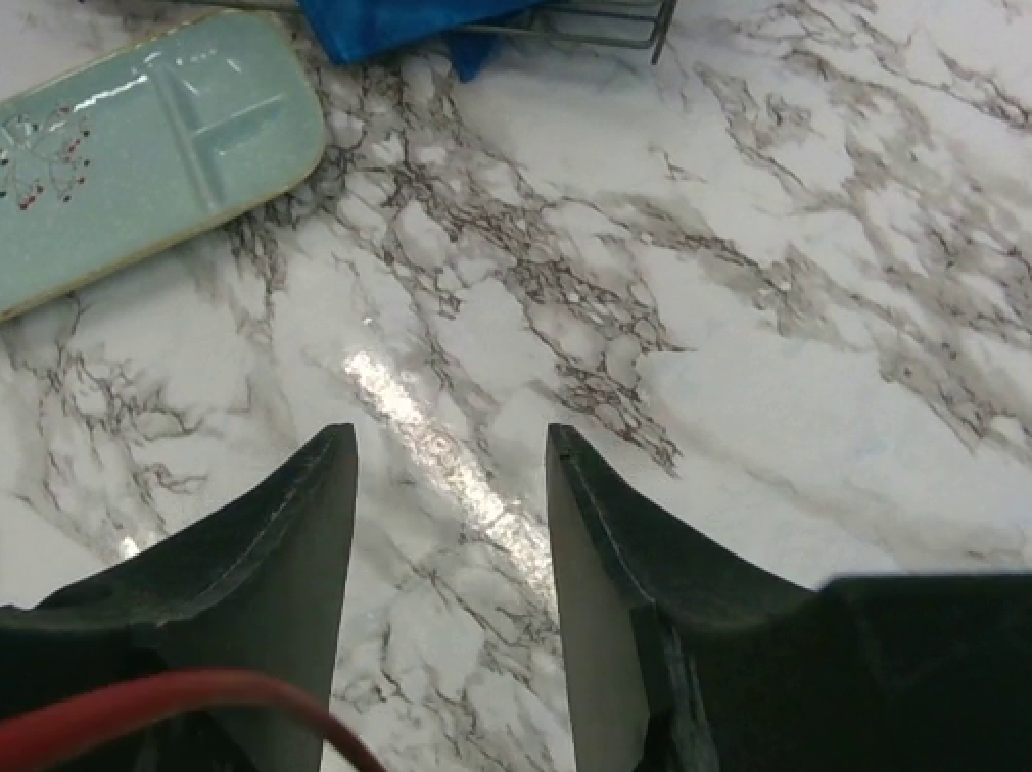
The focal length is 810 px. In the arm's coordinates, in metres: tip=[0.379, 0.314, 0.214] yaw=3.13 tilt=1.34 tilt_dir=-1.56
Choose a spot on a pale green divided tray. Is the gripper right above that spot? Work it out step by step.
Pale green divided tray: pixel (105, 166)
Going straight down, the gripper lands at: (514, 605)
Offset right in the image ≈ -0.213 m
Offset up in the image ≈ 0.229 m
Image right, in the arm's axes = (cos(yaw), sin(yaw)) = (cos(3.13), sin(3.13)) = (-1.000, 0.012)
Image up, in the arm's axes = (-sin(yaw), cos(yaw)) = (-0.012, -1.000)
Move = offset right * image right + offset up * image up = -0.213 * (-1.000, 0.012) + 0.229 * (-0.012, -1.000) = (0.210, -0.232) m
New position = tip + move = (0.379, 0.314) + (0.210, -0.232) = (0.589, 0.082) m
Length of the move = sqrt(0.210^2 + (-0.232)^2) = 0.313 m
Lined up (within 0.02 m)? 0.313 >= 0.02, so no
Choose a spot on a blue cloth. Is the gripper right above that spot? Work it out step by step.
Blue cloth: pixel (360, 19)
Going straight down, the gripper lands at: (514, 605)
Offset right in the image ≈ -0.067 m
Offset up in the image ≈ 0.283 m
Image right, in the arm's axes = (cos(yaw), sin(yaw)) = (cos(3.13), sin(3.13)) = (-1.000, 0.012)
Image up, in the arm's axes = (-sin(yaw), cos(yaw)) = (-0.012, -1.000)
Move = offset right * image right + offset up * image up = -0.067 * (-1.000, 0.012) + 0.283 * (-0.012, -1.000) = (0.064, -0.284) m
New position = tip + move = (0.379, 0.314) + (0.064, -0.284) = (0.443, 0.030) m
Length of the move = sqrt(0.064^2 + (-0.284)^2) = 0.291 m
Lined up (within 0.02 m)? 0.291 >= 0.02, so no
